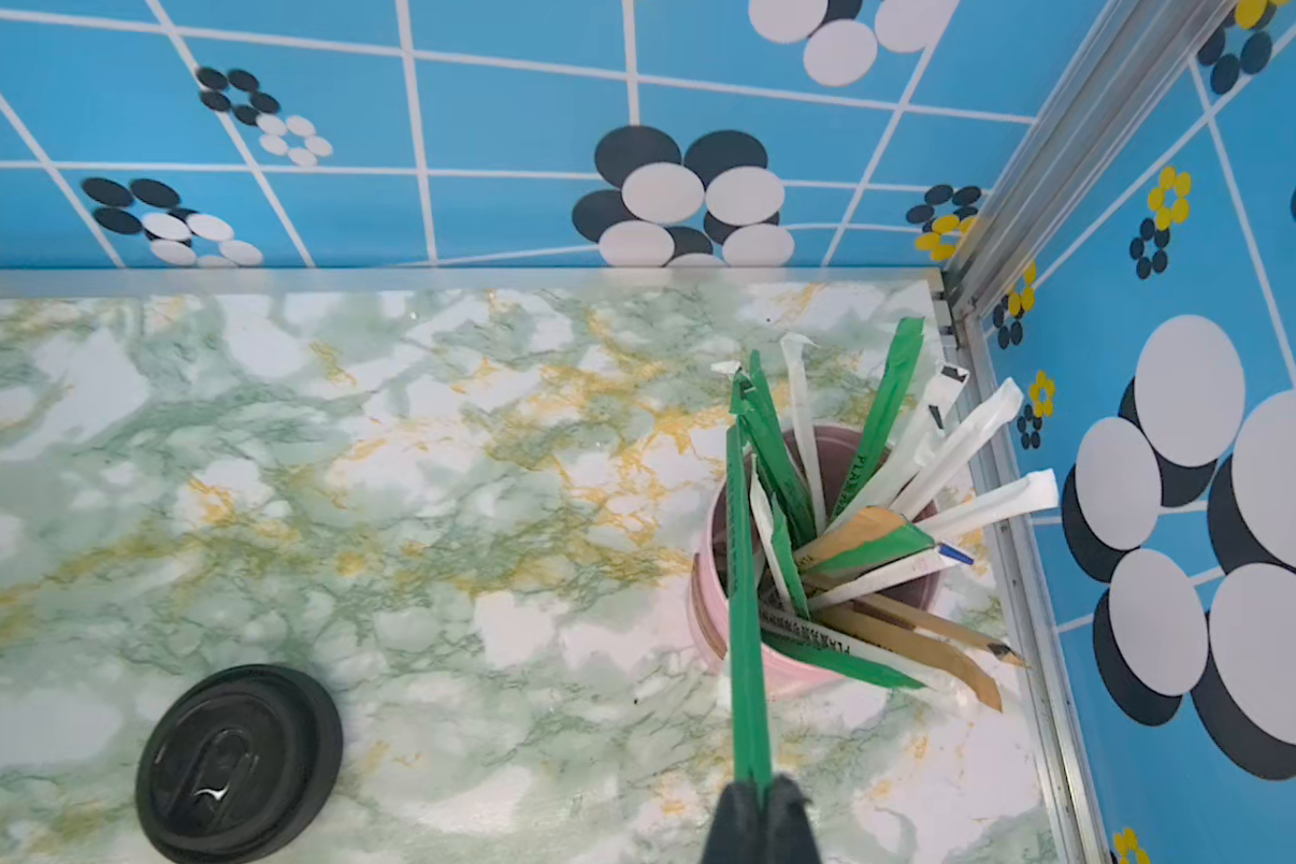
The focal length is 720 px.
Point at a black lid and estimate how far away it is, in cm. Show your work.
Pixel: (236, 774)
Endpoints: (171, 707), (304, 825)
Apparent span = √((304 − 171)² + (825 − 707)²) = 178 px
Actual span ≈ 9.1 cm
Depth = focal length × actual span / apparent span = 720 × 9.1 / 178 = 36.8 cm
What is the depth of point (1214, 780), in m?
0.39
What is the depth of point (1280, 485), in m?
0.35
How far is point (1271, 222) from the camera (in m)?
0.34
